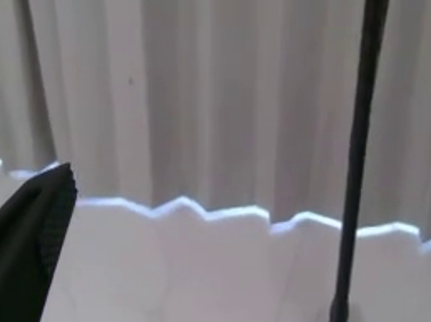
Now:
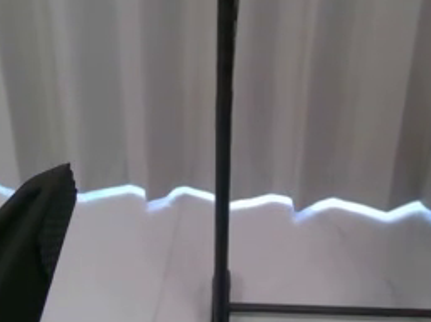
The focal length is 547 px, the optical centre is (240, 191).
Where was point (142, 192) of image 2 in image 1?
[267, 214]
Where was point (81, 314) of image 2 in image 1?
out of view
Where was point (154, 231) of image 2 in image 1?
[276, 254]
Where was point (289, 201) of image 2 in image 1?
[416, 230]
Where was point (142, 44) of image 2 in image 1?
[280, 69]
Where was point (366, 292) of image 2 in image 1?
out of view
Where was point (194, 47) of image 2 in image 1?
[330, 74]
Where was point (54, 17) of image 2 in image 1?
[199, 41]
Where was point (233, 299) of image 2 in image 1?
out of view
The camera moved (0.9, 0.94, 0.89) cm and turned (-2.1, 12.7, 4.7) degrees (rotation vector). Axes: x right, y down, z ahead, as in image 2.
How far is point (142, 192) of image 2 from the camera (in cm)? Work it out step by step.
In image 1: (267, 214)
Lens distortion: small
Without the rotation = (267, 214) rotated by (2.1, -12.7, -4.7) degrees = (146, 197)
Shift in y = 197 - 192 = 5 px, too small to triangulate
Depth ≈ 154.8 cm
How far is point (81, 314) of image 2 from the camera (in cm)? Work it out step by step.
In image 1: out of view, so can't triangulate
Depth ≈ 111.3 cm
